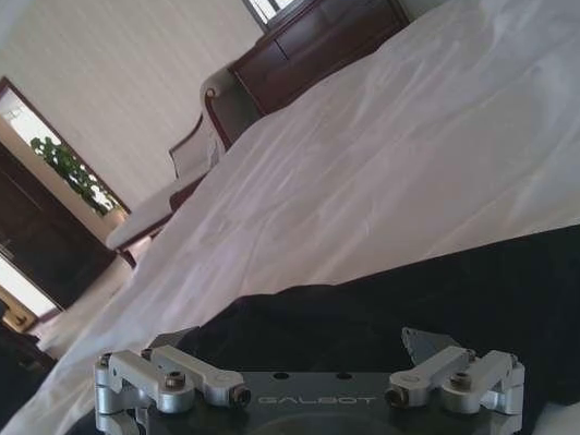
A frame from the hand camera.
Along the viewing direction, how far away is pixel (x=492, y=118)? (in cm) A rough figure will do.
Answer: The depth is 48cm.
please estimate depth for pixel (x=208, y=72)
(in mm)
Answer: I'd estimate 3423mm.
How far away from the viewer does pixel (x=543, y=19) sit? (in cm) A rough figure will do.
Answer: About 60cm.
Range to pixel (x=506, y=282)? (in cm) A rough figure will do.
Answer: Somewhere near 28cm.
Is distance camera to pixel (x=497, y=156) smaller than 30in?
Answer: Yes.
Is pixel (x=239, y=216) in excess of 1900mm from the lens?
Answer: No.
